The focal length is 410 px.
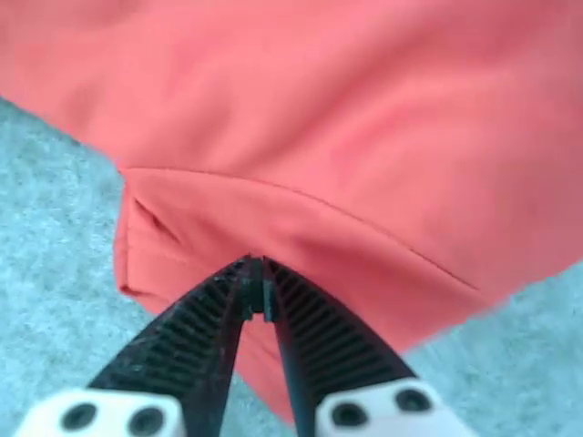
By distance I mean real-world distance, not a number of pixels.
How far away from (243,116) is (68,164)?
0.211 ft

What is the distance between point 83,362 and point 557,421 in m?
0.221

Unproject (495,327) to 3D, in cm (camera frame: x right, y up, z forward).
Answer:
(8.9, -4.9, 17.7)

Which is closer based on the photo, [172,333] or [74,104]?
[172,333]

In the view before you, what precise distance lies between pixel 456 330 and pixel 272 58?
0.439ft

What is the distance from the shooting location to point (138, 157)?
137 millimetres

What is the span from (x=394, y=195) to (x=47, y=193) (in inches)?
4.80

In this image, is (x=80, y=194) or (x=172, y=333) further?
(x=80, y=194)

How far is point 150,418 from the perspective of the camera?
0.243 ft

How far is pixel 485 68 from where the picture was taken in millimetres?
131

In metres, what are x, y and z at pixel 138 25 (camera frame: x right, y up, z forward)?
(-0.045, 0.058, 0.127)

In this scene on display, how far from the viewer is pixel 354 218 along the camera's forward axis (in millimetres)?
142

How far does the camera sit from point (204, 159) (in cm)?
13.9

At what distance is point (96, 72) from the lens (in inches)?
5.09

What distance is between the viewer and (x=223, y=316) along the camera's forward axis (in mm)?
103

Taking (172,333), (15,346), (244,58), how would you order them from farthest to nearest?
1. (15,346)
2. (244,58)
3. (172,333)

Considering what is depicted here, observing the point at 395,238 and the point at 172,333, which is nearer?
the point at 172,333

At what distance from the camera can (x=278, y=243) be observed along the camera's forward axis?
0.146 m

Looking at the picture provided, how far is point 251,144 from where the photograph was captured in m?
0.136

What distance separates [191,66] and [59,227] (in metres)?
0.077

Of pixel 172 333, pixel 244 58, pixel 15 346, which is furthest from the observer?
pixel 15 346

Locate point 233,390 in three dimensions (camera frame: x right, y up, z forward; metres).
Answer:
(-0.023, -0.078, 0.184)

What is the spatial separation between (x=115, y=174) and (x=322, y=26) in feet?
0.281
